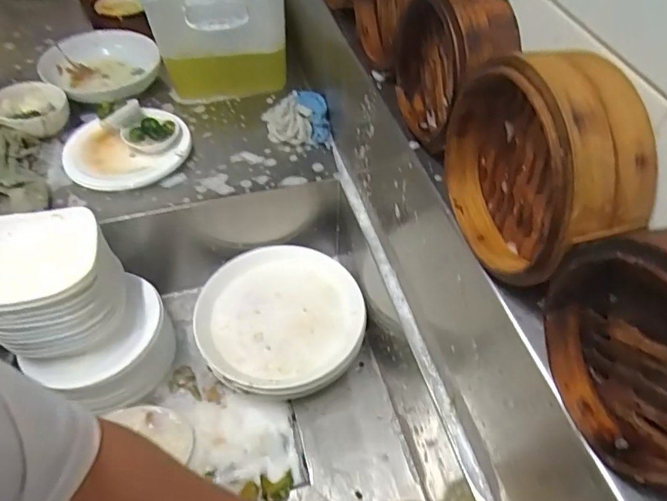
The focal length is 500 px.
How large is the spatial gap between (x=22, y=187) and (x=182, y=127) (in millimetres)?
254

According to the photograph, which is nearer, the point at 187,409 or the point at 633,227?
the point at 633,227

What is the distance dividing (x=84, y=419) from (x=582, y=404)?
0.344m

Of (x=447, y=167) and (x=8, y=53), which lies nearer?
(x=447, y=167)

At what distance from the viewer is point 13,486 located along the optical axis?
0.299 metres

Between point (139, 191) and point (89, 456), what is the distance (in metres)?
0.518

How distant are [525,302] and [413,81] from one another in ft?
0.987

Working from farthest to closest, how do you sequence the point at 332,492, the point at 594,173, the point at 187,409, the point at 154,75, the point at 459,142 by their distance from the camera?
the point at 154,75 > the point at 187,409 > the point at 332,492 > the point at 459,142 > the point at 594,173

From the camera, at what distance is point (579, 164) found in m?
0.290

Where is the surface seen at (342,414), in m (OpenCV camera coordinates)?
(0.014, 0.251, 0.771)

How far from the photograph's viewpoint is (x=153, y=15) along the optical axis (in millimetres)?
908

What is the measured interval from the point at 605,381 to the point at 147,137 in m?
0.762

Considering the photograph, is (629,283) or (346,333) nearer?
(629,283)

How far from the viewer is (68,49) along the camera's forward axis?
1.124 metres

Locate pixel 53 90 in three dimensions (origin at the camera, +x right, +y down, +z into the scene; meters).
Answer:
(-0.483, -0.276, 0.897)

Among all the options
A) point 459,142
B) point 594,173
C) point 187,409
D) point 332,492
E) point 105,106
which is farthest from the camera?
point 105,106

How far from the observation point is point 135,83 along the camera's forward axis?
1.017m

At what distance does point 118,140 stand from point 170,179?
0.130 meters

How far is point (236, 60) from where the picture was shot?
93.1cm

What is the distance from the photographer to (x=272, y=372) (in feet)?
2.463

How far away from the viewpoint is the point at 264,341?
79.8 cm

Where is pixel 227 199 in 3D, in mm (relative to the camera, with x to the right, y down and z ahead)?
(-164, -78, 792)

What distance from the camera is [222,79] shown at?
985 millimetres
